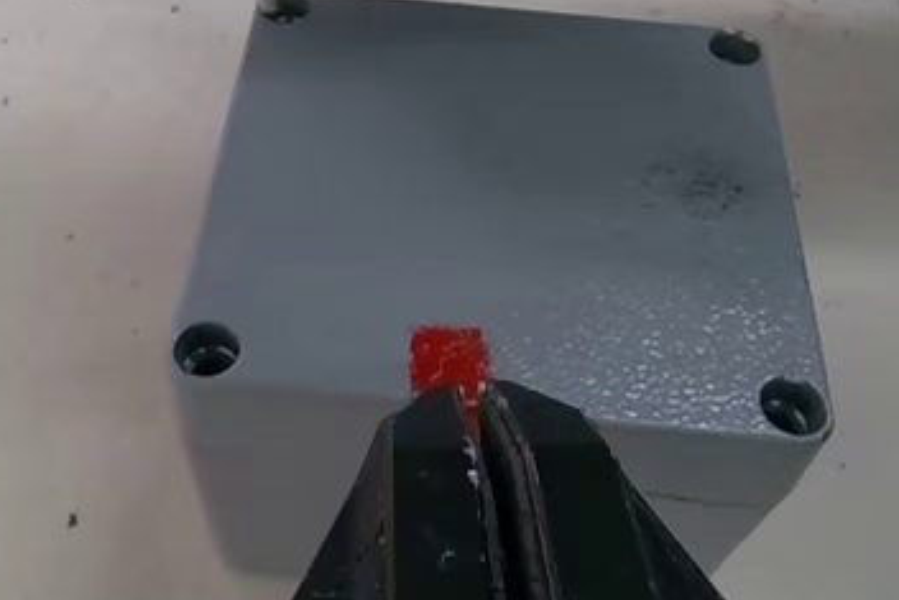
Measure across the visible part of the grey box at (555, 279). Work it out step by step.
Actual size ≈ 7.4 cm
Endpoints: (186, 284), (804, 277)
Size in the image = √((804 - 186)² + (284 - 277)²) = 618 px
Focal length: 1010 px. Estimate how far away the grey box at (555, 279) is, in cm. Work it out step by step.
Distance from the camera = focal length × actual size / size in the image = 1010 × 7.4 / 618 = 12.1 cm
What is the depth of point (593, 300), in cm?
11.7
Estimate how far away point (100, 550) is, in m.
0.160
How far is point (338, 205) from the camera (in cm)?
12.6
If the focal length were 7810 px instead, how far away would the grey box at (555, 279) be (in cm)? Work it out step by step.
Distance from the camera = focal length × actual size / size in the image = 7810 × 7.4 / 618 = 93.5 cm
